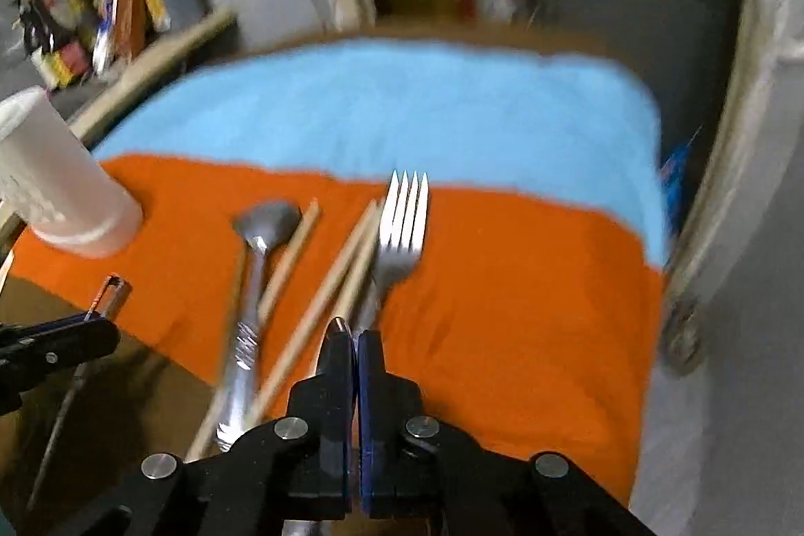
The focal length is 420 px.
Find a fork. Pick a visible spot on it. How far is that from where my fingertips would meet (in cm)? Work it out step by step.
Where the fingertips would meet: at (348, 351), depth ≈ 12.9 cm
Fork: at (409, 197), depth ≈ 24.0 cm
Forward = object depth − fingertip depth = 24.0 − 12.9 = 11.1 cm
Right of the fingertips ≈ 3.6 cm
Down from the fingertips ≈ -5.8 cm
Total distance = √(forward² + right² + down²) = √(11.1² + 3.6² + (-5.8)²) = 13.0 cm
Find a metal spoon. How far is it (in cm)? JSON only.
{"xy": [267, 225], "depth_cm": 24.5}
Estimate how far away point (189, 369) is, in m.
0.198
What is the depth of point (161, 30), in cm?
70.0
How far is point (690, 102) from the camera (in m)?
0.799
